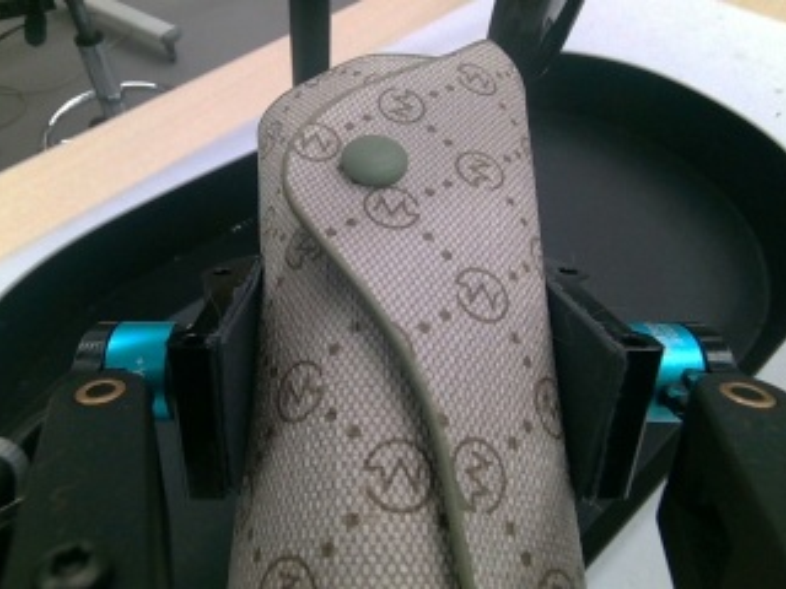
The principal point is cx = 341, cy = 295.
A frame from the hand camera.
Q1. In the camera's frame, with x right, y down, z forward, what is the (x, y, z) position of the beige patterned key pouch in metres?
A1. (0.009, 0.028, 0.074)

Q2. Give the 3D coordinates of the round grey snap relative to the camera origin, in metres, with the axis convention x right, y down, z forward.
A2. (0.006, -0.023, 0.093)

